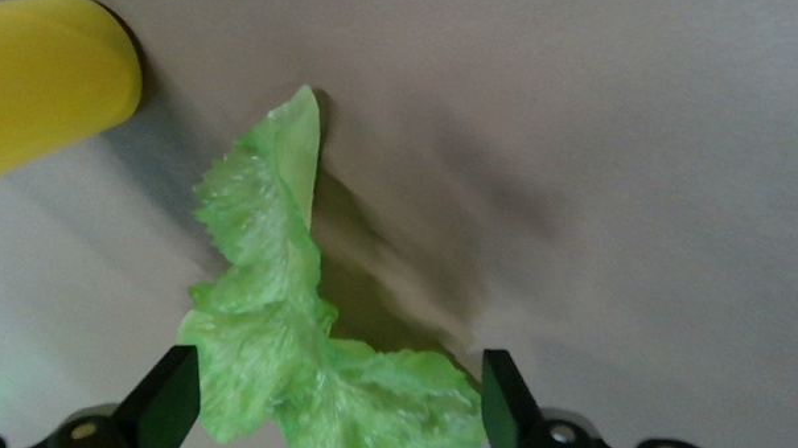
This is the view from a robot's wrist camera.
**Along the approach axis only, how far from the fingertips to the crinkled green lettuce leaf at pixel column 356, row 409?**
It's 29 millimeters.

**Where is the yellow squeeze bottle left-right relative to the gripper fingers, and how far?**
Should be 85 millimeters left.

**Report the horizontal and vertical correction that brings the gripper in line with the crinkled green lettuce leaf.**
Move the gripper 2 millimeters right and 34 millimeters down.

**How far above or below the gripper's pointing line does the yellow squeeze bottle sit in the in-hand camera?**
93 millimeters up in the wrist view.

